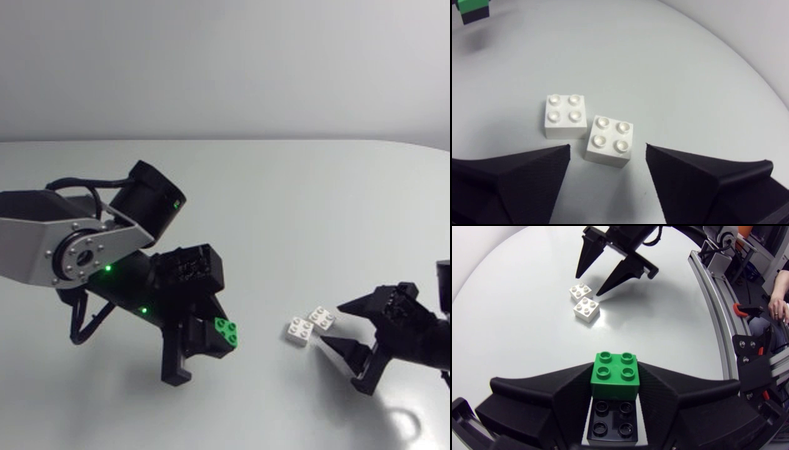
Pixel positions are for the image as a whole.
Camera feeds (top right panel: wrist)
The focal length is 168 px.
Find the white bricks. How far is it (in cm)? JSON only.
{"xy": [565, 116], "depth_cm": 12.4}
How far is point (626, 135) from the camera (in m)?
0.126
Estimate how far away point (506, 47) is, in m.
0.193
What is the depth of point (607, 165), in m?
0.125
